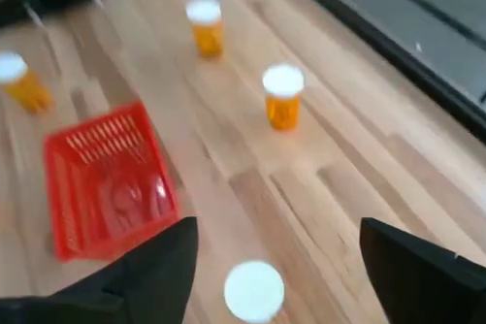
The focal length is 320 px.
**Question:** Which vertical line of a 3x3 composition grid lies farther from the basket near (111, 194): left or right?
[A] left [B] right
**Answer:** [B]

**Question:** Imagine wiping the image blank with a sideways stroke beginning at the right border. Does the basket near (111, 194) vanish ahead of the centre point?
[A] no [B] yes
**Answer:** [A]

